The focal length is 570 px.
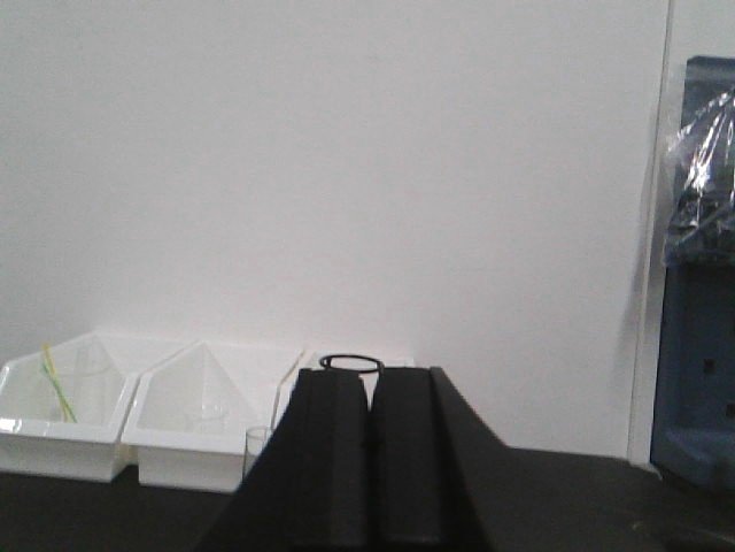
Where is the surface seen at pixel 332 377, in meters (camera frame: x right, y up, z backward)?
(-0.007, -0.022, -0.108)

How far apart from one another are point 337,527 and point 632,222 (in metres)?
0.829

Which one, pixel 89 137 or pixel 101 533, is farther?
pixel 89 137

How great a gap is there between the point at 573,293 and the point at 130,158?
665 millimetres

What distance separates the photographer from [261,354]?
0.824 metres

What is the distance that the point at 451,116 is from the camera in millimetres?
803

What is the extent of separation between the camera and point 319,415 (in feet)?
0.310

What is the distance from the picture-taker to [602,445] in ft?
2.702

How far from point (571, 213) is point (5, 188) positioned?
0.818 metres

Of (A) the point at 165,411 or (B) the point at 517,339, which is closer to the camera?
(A) the point at 165,411

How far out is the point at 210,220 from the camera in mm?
826

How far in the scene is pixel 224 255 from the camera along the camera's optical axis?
0.828 m

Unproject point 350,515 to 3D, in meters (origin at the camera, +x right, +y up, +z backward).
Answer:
(-0.003, -0.032, -0.072)

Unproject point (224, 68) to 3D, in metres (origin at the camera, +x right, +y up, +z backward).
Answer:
(-0.207, 0.272, -0.809)

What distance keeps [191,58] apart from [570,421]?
0.750 m

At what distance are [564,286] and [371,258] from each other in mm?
278

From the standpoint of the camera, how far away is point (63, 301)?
841 mm

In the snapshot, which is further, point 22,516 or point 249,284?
point 249,284

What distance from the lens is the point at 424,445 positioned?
89 millimetres

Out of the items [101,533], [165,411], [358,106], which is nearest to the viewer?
[101,533]

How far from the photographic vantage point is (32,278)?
84.1 centimetres

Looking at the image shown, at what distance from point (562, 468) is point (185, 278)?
0.584 metres

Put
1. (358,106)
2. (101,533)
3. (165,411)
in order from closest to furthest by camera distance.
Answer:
1. (101,533)
2. (165,411)
3. (358,106)
